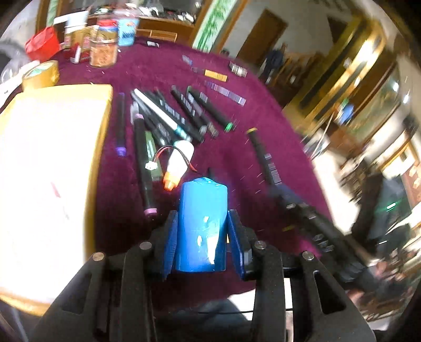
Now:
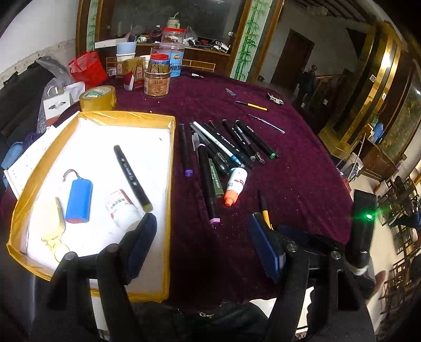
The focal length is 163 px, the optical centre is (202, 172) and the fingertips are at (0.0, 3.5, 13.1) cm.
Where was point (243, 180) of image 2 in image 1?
[188, 156]
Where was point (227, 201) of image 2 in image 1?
[166, 185]
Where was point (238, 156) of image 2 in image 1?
[184, 128]
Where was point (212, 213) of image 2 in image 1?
[146, 202]
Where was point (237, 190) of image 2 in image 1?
[180, 170]
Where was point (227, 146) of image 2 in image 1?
[172, 117]
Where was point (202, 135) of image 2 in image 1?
[143, 105]
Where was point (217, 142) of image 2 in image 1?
[160, 113]
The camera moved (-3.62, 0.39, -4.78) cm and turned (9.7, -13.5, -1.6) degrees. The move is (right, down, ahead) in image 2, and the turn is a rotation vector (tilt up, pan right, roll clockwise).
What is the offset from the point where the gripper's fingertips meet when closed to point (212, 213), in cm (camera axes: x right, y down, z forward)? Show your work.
In image 1: (146, 202)
Lens distortion: too large to triangulate
Depth by eye ≈ 21.9 cm
Right of the camera = (x − centre x) × depth ÷ focal length = (212 − 202) × 21.9 ÷ 163 = 1.3 cm
Down from the camera = (y − centre y) × depth ÷ focal length = (213 − 172) × 21.9 ÷ 163 = 5.5 cm
From the fingertips = (right, down, depth) − fingertips = (1.3, 5.5, 21.9) − (0.0, 3.5, 13.1) = (1.3, 2.0, 8.8) cm
Would closing now pinch that exact spot? no
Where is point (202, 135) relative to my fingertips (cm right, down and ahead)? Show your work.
In image 1: (143, 105)
Lens distortion: too large to triangulate
Depth by eye ≈ 33.3 cm
Right of the camera ≈ 0.0 cm
Down from the camera ≈ -7.8 cm
From the fingertips = (right, down, depth) − fingertips = (0.0, -7.8, 33.3) − (0.0, 3.5, 13.1) = (0.0, -11.3, 20.2) cm
Would closing now pinch that exact spot? no
